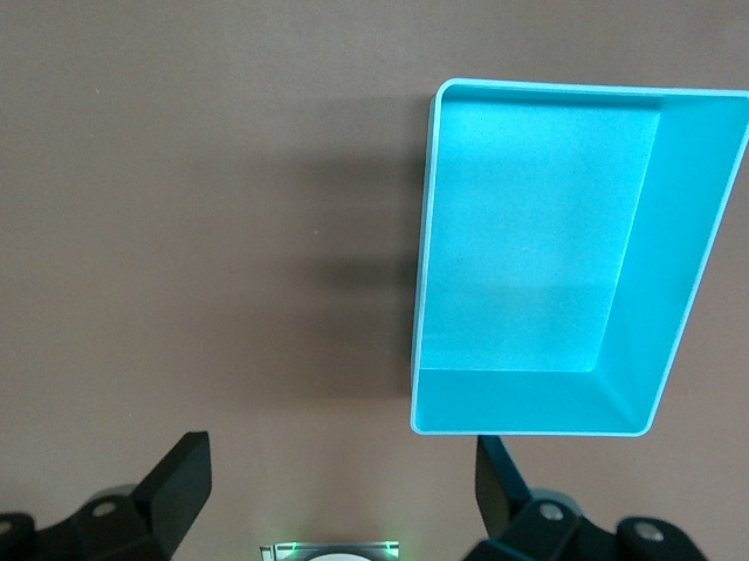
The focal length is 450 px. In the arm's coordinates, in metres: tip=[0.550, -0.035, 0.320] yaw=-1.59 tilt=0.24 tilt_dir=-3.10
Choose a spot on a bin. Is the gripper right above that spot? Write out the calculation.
Bin: at (691, 234)
Going straight down, the gripper lands at: (358, 229)
Error right in the picture ~ 0.291 m
Error up in the picture ~ 0.013 m
Picture right, in the arm's axes = (cos(yaw), sin(yaw)) = (cos(-1.59), sin(-1.59)) = (-0.019, -1.000)
Picture up, in the arm's axes = (-sin(yaw), cos(yaw)) = (1.000, -0.019)
Move = error right * picture right + error up * picture up = 0.291 * (-0.019, -1.000) + 0.013 * (1.000, -0.019) = (0.007, -0.291) m
Target = tip + move = (0.550, -0.035) + (0.007, -0.291) = (0.557, -0.326) m
Distance to move = sqrt(0.007**2 + (-0.291)**2) = 0.291 m
Lined up (within 0.02 m)? 0.291 >= 0.02, so no
